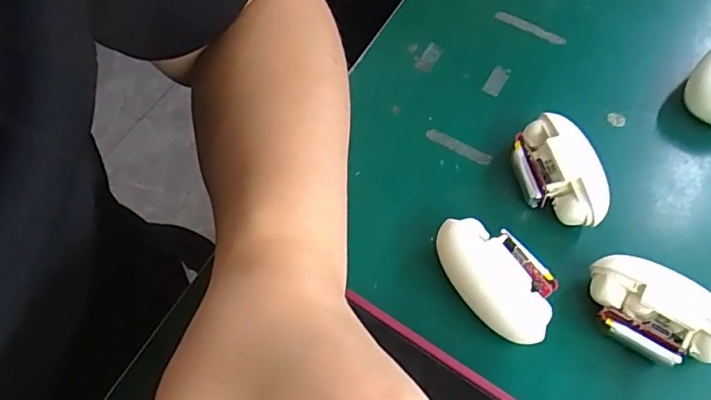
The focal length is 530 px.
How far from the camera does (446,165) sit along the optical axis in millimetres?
297

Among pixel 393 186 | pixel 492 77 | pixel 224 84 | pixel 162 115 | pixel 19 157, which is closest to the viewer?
pixel 19 157

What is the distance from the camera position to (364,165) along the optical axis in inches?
11.72

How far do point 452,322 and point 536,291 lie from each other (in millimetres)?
43

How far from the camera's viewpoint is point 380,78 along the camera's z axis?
0.33m

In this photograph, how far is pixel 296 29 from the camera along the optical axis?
26.5 centimetres

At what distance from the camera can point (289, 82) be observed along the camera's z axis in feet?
0.78

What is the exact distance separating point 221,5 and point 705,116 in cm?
27.4

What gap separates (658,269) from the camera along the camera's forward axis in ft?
0.80

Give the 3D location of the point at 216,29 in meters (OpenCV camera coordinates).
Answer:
(-0.071, -0.088, 0.273)

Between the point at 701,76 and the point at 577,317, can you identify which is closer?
the point at 577,317

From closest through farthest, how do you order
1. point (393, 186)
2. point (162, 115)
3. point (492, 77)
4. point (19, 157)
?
point (19, 157), point (393, 186), point (492, 77), point (162, 115)

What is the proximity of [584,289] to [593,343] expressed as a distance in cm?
2.6

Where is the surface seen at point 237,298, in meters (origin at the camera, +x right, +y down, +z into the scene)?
(-0.034, 0.029, 0.154)

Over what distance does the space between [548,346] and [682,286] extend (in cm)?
6.4

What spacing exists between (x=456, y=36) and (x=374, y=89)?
0.07 meters

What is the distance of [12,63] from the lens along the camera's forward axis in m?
0.17

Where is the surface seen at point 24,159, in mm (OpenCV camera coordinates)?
(-114, -14, 184)

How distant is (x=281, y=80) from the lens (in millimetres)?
238

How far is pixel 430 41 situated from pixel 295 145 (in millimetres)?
173

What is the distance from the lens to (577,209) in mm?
265

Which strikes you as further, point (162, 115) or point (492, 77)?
point (162, 115)
